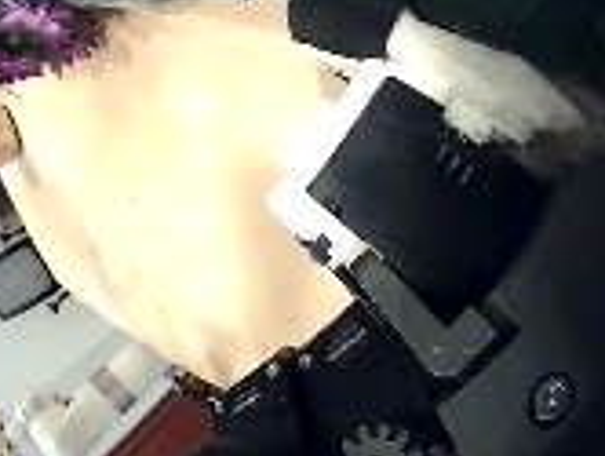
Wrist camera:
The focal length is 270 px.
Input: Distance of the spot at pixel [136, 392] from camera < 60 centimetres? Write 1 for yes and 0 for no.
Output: 1
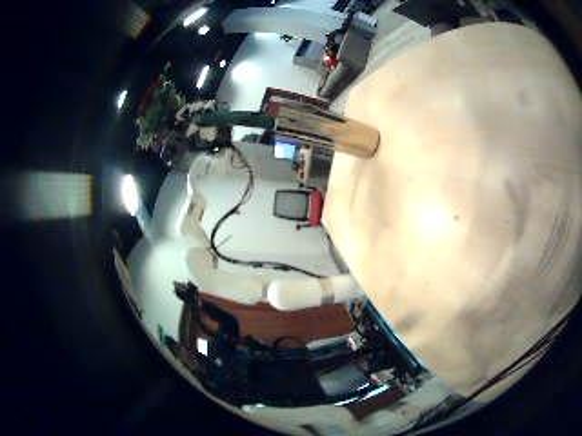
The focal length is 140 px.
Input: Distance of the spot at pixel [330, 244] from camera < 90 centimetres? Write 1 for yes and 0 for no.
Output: 0
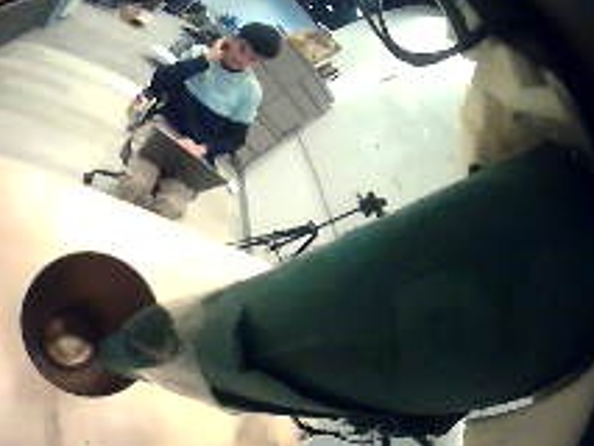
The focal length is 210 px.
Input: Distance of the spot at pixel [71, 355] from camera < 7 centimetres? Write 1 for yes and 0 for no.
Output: 0
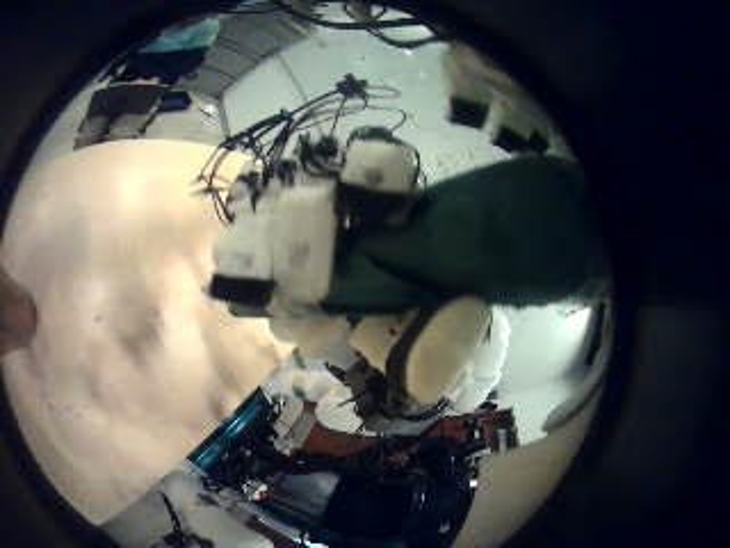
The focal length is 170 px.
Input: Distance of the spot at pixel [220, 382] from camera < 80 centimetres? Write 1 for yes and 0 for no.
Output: 1
